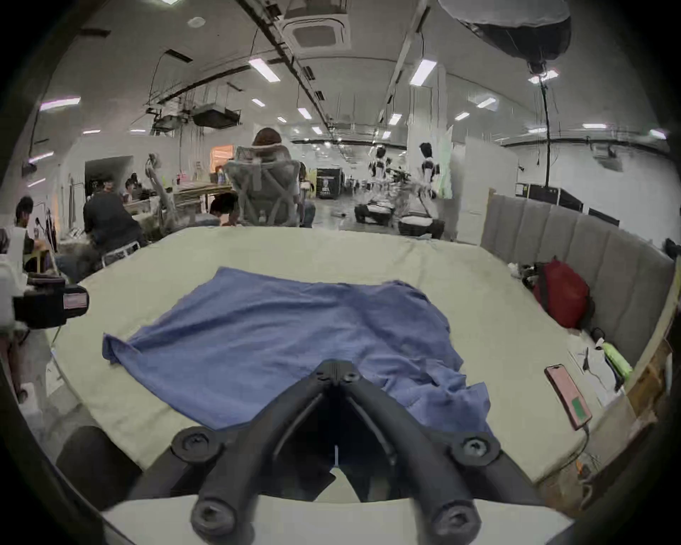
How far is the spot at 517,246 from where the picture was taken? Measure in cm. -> 71.1 centimetres
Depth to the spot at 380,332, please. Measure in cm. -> 34.8 centimetres
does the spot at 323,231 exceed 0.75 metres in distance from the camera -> yes
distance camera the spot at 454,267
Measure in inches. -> 27.9 inches
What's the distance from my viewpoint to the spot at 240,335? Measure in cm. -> 32.6 centimetres
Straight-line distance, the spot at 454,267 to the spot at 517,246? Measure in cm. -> 41.0 centimetres
